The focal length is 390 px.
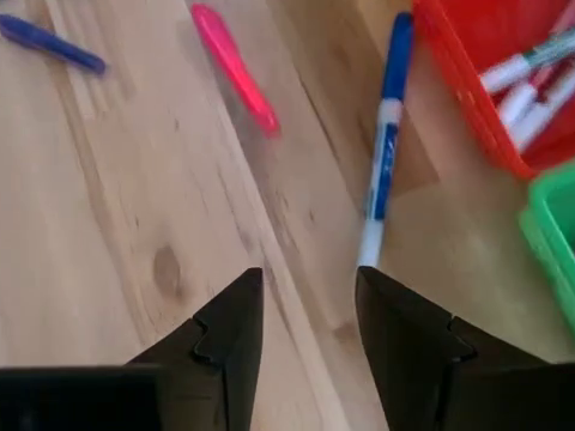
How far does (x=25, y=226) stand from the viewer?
0.773 ft

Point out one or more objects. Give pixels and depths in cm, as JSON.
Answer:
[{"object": "pink marker", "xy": [232, 65], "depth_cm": 21.1}, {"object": "blue-and-white marker", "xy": [383, 132], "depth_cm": 19.3}, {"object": "dark blue marker", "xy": [48, 43], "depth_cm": 23.7}]

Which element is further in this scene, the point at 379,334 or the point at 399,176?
the point at 399,176

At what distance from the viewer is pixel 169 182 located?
22.1 cm

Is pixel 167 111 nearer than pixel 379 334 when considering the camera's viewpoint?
No

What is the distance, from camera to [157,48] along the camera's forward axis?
230 millimetres

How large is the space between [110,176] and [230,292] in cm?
17.4

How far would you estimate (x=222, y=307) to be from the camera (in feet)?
0.26

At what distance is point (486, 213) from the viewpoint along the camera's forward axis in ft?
0.62

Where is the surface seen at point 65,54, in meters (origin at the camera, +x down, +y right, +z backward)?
(-0.101, -0.139, -0.236)

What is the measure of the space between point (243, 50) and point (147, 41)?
63 millimetres

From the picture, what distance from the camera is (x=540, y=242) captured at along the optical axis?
15.9cm

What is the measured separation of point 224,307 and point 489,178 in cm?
16.1

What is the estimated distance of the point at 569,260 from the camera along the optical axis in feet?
0.42

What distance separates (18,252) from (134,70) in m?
0.13

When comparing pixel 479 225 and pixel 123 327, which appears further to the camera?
pixel 123 327

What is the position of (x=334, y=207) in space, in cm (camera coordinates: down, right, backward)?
(-0.4, 2.4, -20.2)

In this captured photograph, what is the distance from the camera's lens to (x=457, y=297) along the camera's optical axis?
0.19 meters
